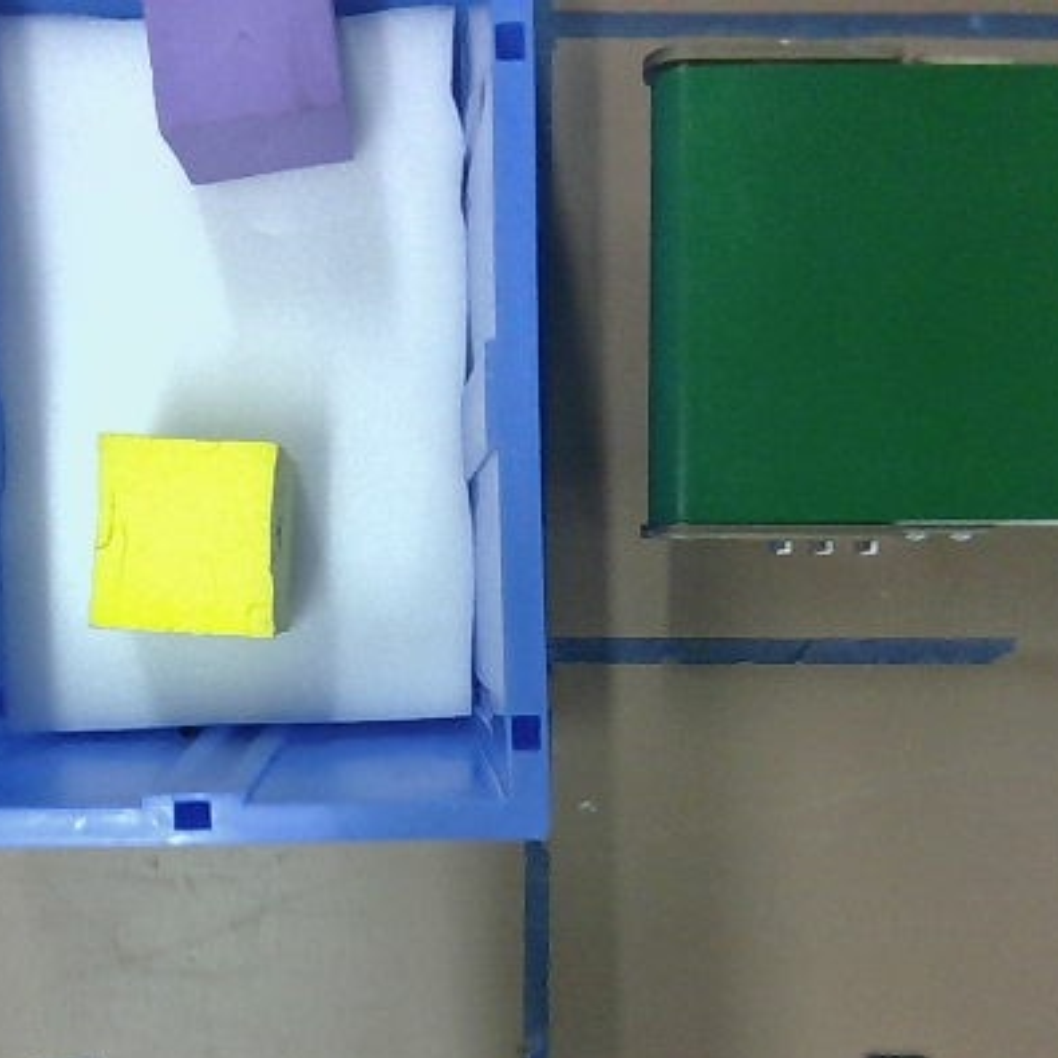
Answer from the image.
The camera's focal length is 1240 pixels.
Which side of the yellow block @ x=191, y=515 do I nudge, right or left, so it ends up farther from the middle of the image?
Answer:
right
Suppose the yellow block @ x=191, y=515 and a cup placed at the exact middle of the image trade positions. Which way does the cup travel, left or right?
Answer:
left
